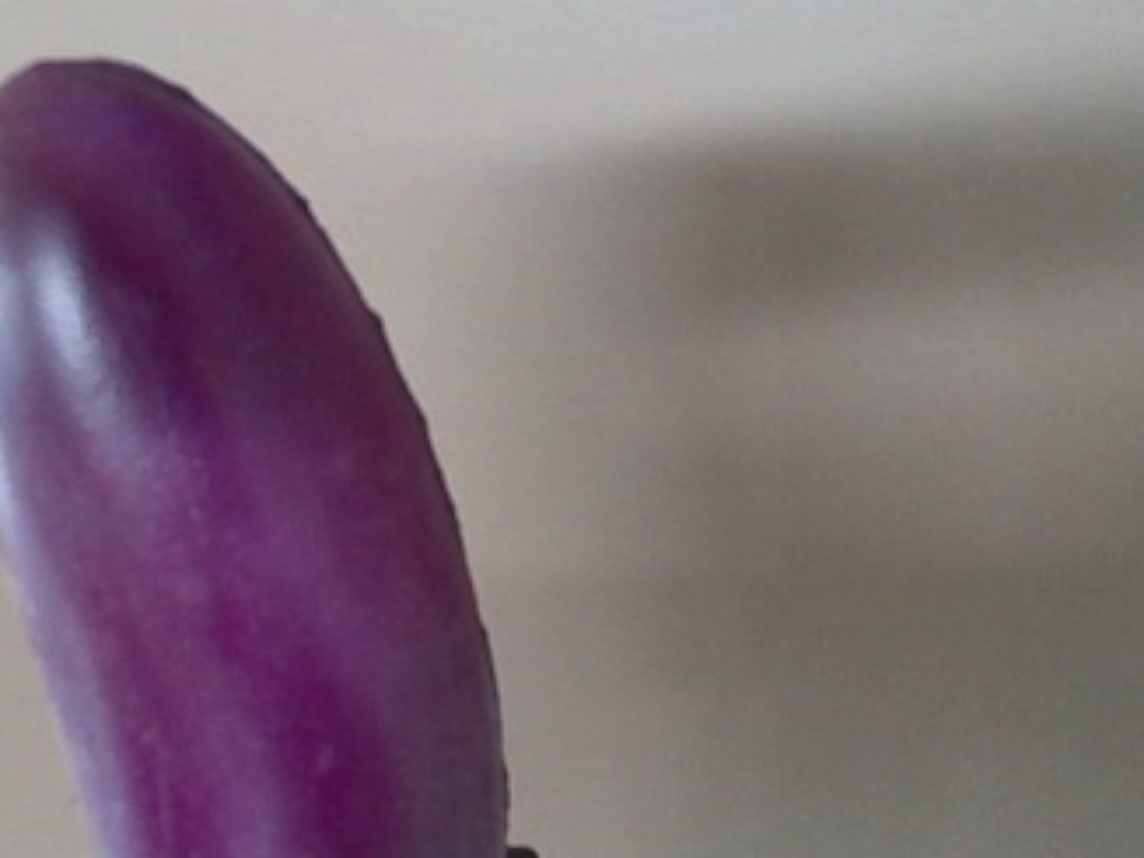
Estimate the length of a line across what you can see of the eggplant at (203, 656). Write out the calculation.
True size ≈ 3.9 cm
Edge pixels: (52, 690), (472, 598)
Apparent size = √((472 - 52)² + (690 - 598)²) = 430 px
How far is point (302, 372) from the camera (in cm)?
11.6
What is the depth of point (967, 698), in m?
0.253
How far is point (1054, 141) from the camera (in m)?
0.221
